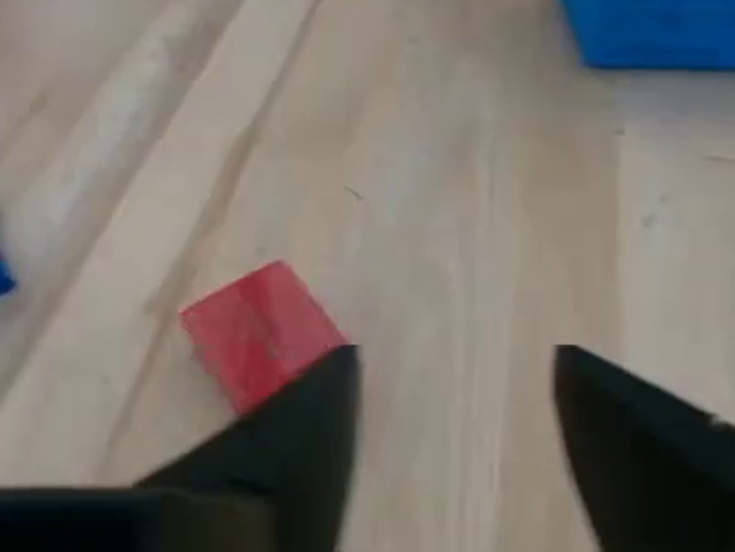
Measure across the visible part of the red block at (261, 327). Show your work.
Physical size ≈ 4.6 cm
Endpoints: (206, 367), (309, 294)
Apparent size = √((309 − 206)² + (367 − 294)²) = 126 px
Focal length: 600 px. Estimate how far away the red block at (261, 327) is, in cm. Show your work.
Distance = focal length × physical size ÷ apparent size = 600 × 4.6 ÷ 126 = 21.9 cm
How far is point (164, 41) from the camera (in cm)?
35.3
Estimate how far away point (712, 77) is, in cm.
37.6
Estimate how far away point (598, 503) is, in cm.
8.7
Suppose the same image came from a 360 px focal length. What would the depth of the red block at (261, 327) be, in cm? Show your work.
Distance = focal length × physical size ÷ apparent size = 360 × 4.6 ÷ 126 = 13.1 cm
